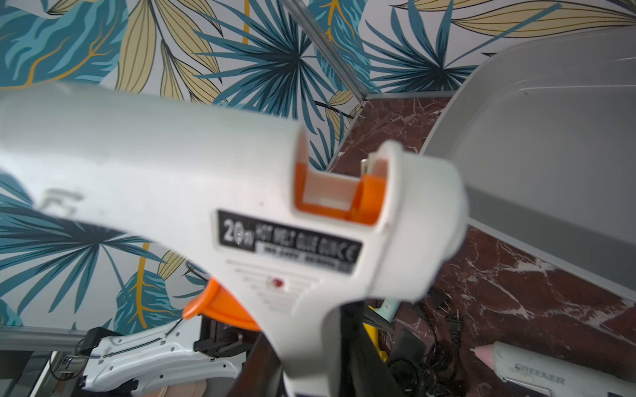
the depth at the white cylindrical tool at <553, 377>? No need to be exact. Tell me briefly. Maybe 11 inches.
